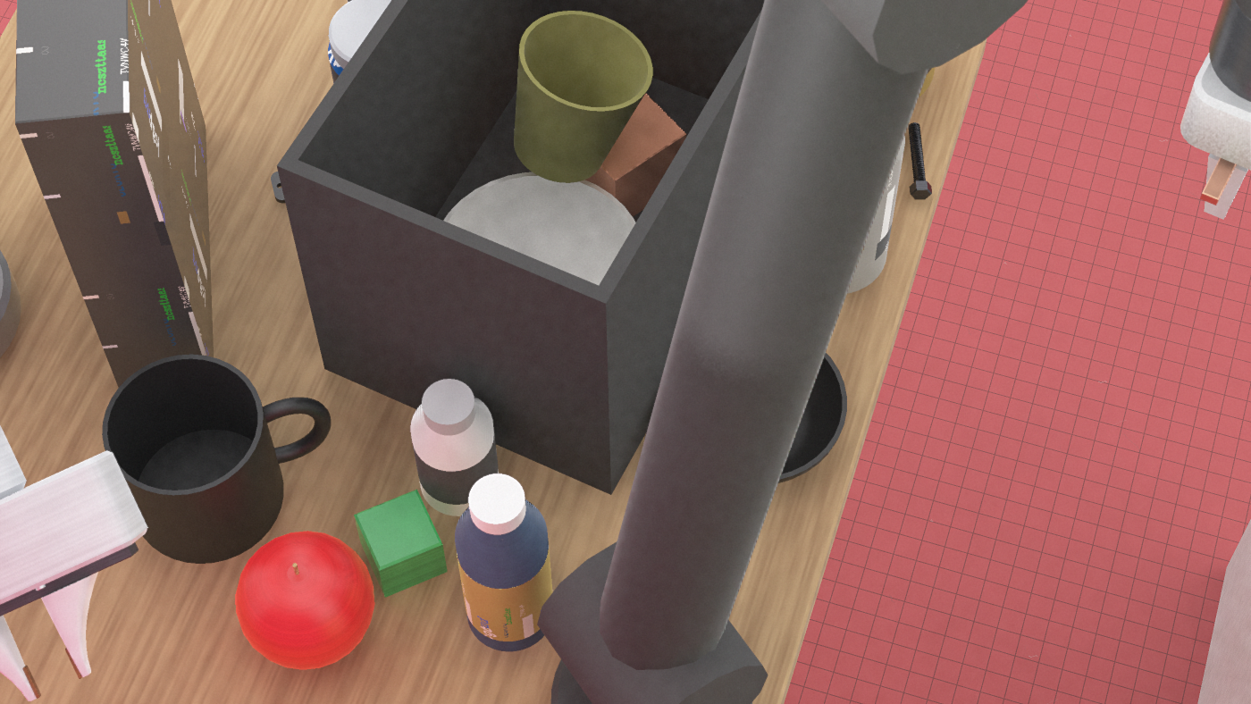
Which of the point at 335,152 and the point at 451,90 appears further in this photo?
the point at 451,90

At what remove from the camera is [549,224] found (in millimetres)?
1499

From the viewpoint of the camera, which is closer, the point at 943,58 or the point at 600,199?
the point at 943,58

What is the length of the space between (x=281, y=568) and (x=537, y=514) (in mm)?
150

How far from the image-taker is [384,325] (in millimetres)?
1372

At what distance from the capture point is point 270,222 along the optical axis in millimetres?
1519

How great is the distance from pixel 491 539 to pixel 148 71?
1.068ft

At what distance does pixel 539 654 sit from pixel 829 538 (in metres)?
0.188

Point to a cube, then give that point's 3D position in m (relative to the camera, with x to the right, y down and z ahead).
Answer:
(400, 543), at (-0.130, 0.111, 1.356)

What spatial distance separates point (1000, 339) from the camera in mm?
2262

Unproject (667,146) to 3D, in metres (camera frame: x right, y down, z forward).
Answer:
(0.026, -0.129, 1.477)

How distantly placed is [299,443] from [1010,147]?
116.5 cm

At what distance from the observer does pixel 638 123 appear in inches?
58.48

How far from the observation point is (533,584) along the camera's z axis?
130.1 cm

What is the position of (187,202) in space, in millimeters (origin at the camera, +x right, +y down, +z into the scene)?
(-265, -90, 1417)

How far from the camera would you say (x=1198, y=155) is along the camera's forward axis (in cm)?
237.0

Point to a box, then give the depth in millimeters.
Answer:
(121, 169), 1259 millimeters

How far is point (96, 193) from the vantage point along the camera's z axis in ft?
4.184
